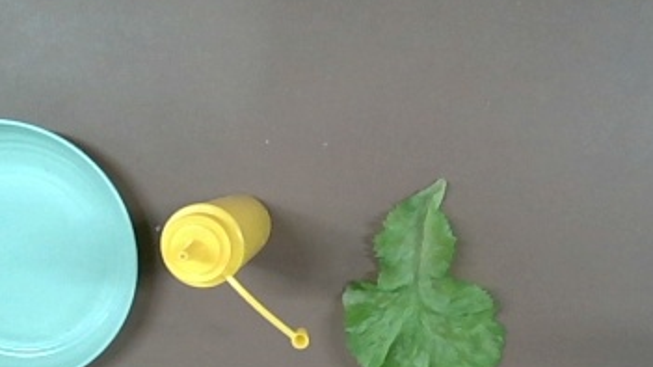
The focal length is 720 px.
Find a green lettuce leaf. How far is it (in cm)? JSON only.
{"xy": [419, 317], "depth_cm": 54.5}
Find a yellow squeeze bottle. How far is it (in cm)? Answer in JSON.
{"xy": [214, 241], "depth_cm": 39.6}
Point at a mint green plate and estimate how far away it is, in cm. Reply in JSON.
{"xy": [4, 252], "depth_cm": 54.5}
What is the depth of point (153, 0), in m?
0.518
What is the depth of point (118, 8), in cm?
52.0
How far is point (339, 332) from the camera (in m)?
0.558
